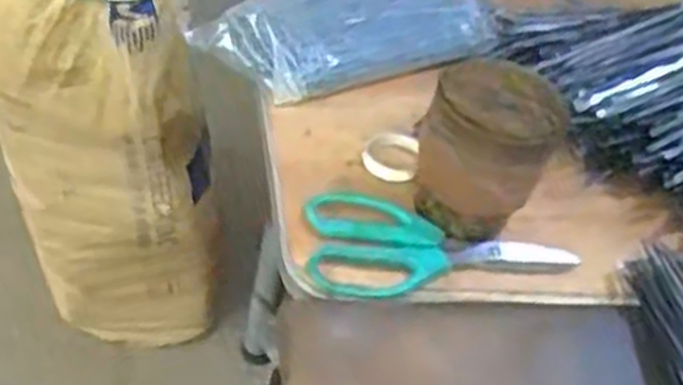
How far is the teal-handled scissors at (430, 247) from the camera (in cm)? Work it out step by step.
Edge pixels: (305, 262), (581, 262)
True span across the view ≈ 19.5 cm
Span in pixels = 581 - 305 = 276 px
Focal length ≈ 910 px
Depth = focal length × true span / span in pixels = 910 × 19.5 / 276 = 64.3 cm
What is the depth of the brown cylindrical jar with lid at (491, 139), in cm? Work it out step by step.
Edge pixels: (488, 58), (488, 240)
True span across the view ≈ 12.7 cm
Span in pixels = 240 - 58 = 182 px
Depth = focal length × true span / span in pixels = 910 × 12.7 / 182 = 63.5 cm
